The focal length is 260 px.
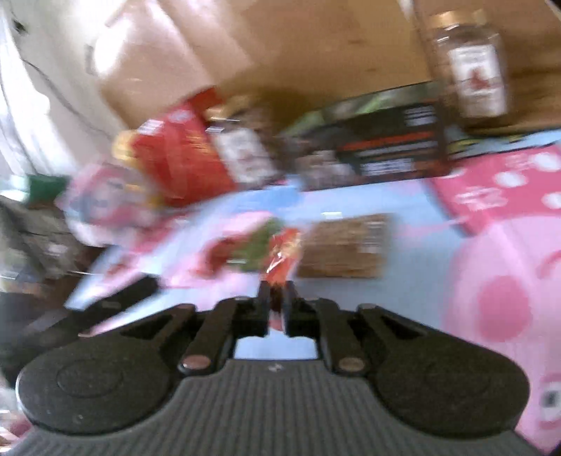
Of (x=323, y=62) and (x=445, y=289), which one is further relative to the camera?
(x=323, y=62)

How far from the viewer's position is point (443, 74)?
30.3cm

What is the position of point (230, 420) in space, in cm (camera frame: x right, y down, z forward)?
(-0.8, 3.7, 3.9)

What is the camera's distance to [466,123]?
26.4cm

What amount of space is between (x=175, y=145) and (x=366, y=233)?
386 millimetres

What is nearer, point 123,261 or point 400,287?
point 400,287

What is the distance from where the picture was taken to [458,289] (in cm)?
13.5

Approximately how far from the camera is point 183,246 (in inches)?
15.08

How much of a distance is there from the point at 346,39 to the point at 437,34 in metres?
0.165

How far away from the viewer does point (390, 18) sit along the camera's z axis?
28.7 centimetres

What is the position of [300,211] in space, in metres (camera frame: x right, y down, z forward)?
(0.031, -0.016, 0.307)

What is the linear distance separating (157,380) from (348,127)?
0.271m

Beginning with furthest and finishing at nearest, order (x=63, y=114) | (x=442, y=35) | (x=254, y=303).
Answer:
(x=63, y=114) > (x=442, y=35) > (x=254, y=303)

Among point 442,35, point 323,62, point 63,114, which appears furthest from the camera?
point 63,114

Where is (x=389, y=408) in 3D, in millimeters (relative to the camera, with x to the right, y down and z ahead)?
(24, 37, 40)

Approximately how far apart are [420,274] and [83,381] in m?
0.190

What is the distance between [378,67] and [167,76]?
1.497ft

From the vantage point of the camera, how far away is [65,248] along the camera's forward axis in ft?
2.168

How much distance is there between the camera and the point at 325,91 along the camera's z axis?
0.423 metres

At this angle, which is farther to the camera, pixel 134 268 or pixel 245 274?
pixel 134 268

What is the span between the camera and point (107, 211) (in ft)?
1.522

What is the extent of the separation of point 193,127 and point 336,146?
0.850ft

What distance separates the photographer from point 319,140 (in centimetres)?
28.2
